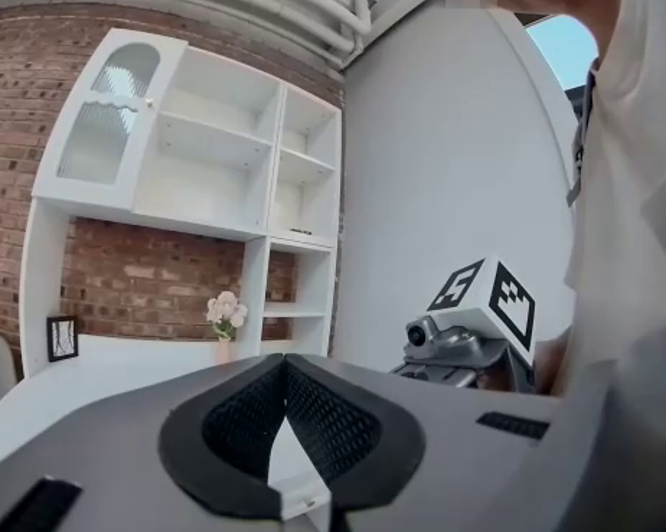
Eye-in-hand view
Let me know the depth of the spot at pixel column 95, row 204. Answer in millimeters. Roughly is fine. The spot at pixel column 95, row 204 sits about 324 millimetres away.
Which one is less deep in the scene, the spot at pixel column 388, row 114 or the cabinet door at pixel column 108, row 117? The cabinet door at pixel column 108, row 117 is closer.
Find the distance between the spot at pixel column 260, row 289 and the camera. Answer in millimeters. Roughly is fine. About 664 millimetres.
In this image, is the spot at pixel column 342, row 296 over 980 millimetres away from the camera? Yes
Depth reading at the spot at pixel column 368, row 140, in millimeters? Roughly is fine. Around 1180 millimetres.
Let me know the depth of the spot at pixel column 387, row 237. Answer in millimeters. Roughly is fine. Maybe 1080 millimetres.
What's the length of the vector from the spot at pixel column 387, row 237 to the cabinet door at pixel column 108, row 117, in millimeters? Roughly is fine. About 1184 millimetres apart.
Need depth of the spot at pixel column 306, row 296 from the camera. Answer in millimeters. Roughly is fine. The camera is 922 millimetres from the spot at pixel column 306, row 296.
